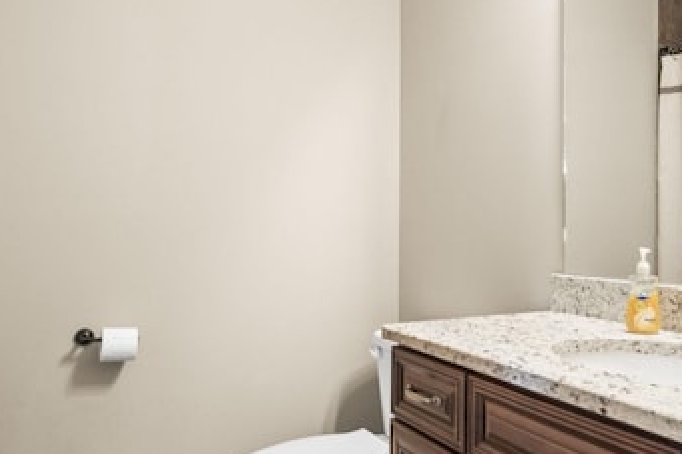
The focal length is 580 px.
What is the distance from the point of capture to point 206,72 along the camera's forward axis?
213 cm

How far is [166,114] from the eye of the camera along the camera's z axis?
208cm

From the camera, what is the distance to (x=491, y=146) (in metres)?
1.91

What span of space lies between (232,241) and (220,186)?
0.67 feet

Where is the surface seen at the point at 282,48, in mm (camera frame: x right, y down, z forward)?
(-206, -675, 2238)

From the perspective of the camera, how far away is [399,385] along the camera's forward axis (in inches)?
53.2

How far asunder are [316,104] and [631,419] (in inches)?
70.0

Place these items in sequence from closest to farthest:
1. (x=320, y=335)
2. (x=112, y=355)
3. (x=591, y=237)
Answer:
(x=591, y=237), (x=112, y=355), (x=320, y=335)

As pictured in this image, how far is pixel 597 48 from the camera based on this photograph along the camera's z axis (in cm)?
153

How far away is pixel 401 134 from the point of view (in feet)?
7.98

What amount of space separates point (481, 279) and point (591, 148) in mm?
616

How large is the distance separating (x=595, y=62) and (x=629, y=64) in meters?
0.10

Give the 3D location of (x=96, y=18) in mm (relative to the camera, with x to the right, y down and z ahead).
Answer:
(-770, -674, 1995)

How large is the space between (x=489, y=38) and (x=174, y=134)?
1128 millimetres

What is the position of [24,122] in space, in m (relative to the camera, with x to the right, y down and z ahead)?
(-0.95, -0.32, 1.93)

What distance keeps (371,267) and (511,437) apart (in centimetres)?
145

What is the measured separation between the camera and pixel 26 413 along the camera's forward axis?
1.95 metres

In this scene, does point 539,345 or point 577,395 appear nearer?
point 577,395

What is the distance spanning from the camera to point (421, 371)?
4.12 feet

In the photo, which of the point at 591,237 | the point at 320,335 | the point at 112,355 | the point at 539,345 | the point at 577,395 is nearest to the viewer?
the point at 577,395

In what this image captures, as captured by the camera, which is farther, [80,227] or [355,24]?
[355,24]

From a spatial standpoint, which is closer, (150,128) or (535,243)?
(535,243)

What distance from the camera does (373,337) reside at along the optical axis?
222 cm
